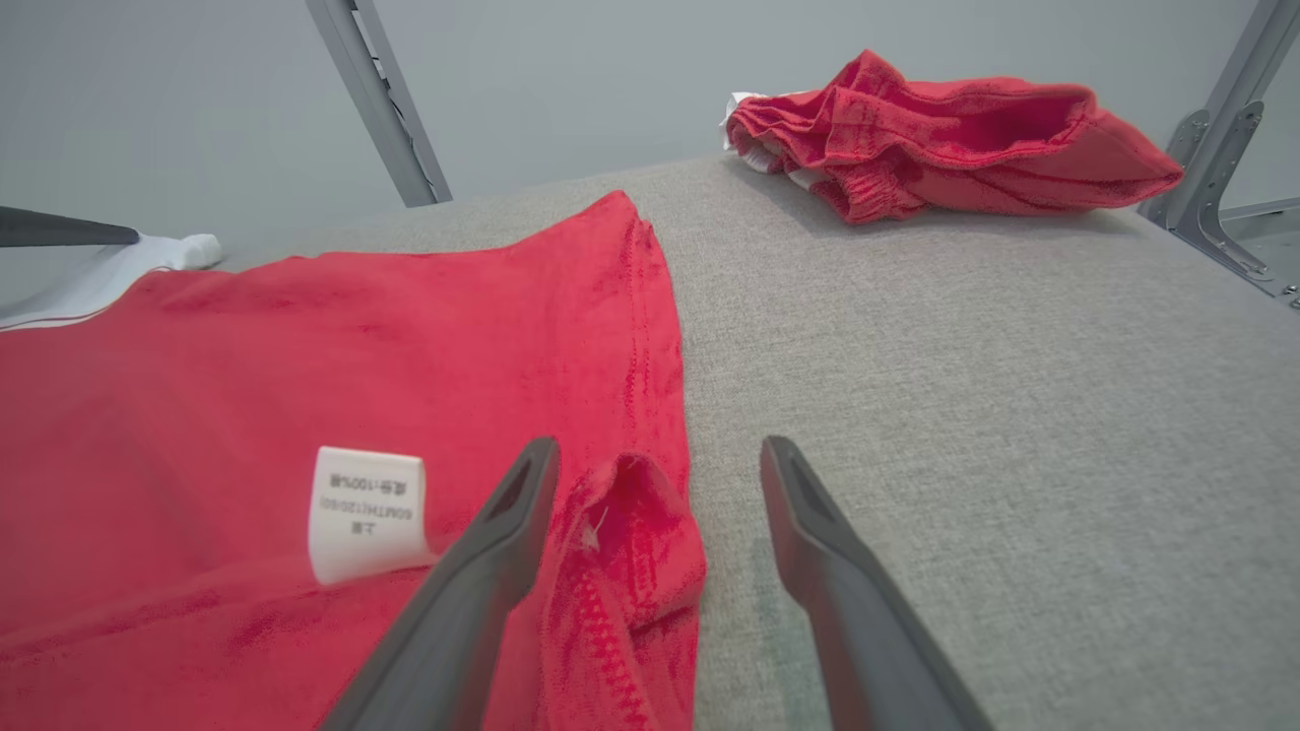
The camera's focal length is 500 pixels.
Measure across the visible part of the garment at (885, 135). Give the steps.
Real span ≈ 17.8 cm
Edge pixels: (730, 142), (1131, 125)
Span in the image = √((1131 - 730)² + (142 - 125)²) = 401 px
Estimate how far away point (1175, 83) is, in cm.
57.2
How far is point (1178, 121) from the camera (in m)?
0.603
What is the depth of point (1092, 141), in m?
0.182
